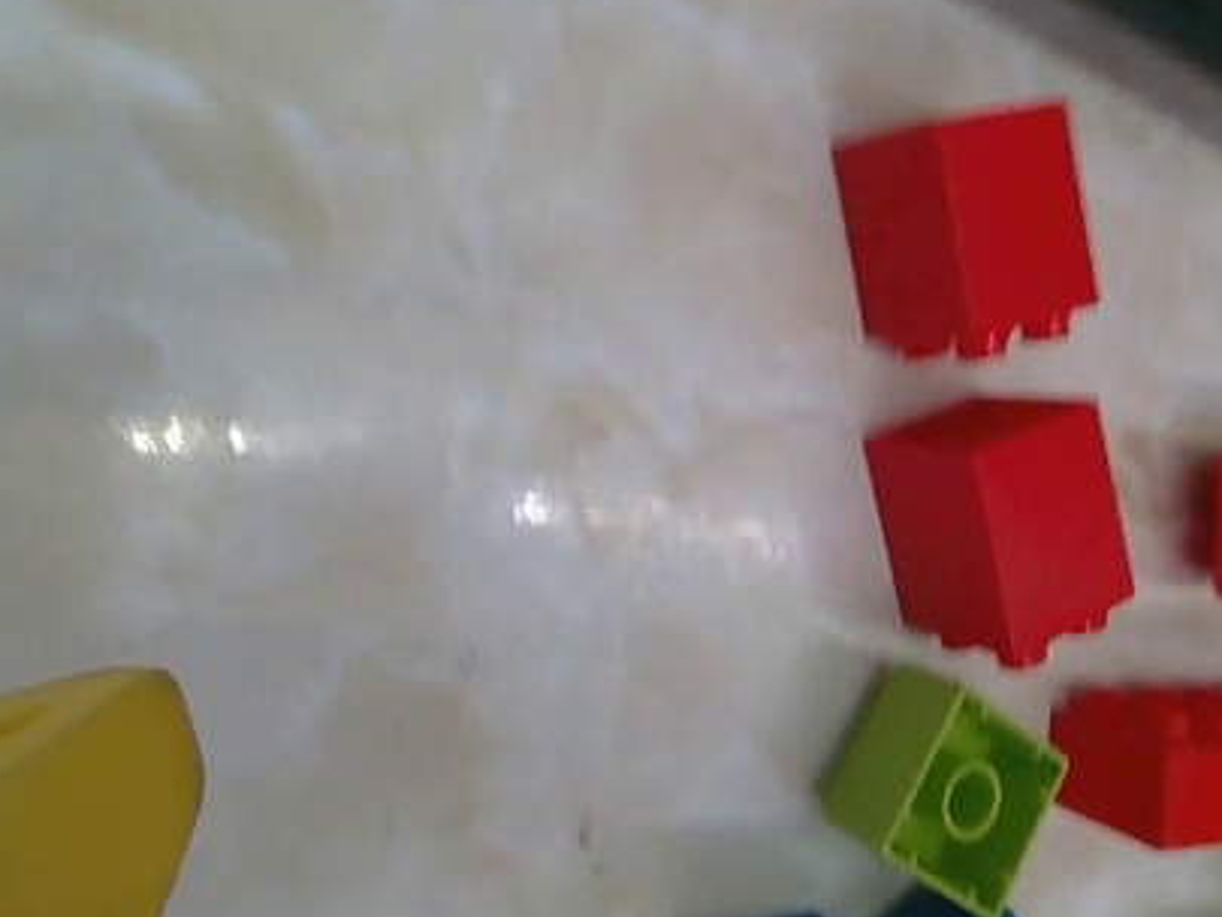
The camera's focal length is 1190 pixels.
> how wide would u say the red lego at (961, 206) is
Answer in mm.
Just about 42 millimetres.
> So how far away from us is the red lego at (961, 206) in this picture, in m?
Close to 0.201 metres.
